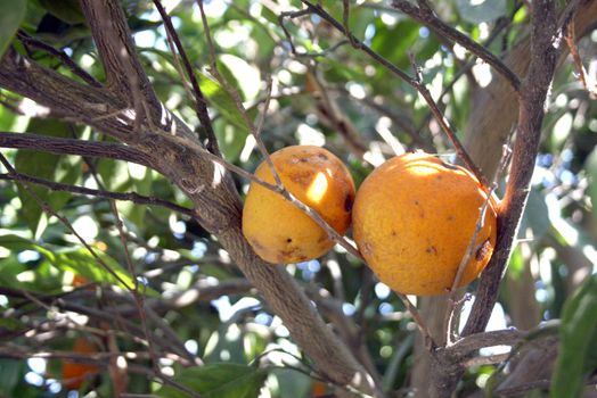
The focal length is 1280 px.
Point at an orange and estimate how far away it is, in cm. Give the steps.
Pixel: (422, 224)
Edge pixels: (369, 175), (476, 275)
Apparent span = √((476 − 369)² + (275 − 175)²) = 146 px
Real span ≈ 7.3 cm
Depth = focal length × real span ÷ apparent span = 1280 × 7.3 ÷ 146 = 64.0 cm
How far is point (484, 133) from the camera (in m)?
0.879
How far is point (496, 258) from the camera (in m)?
0.649
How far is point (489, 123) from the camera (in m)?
0.879
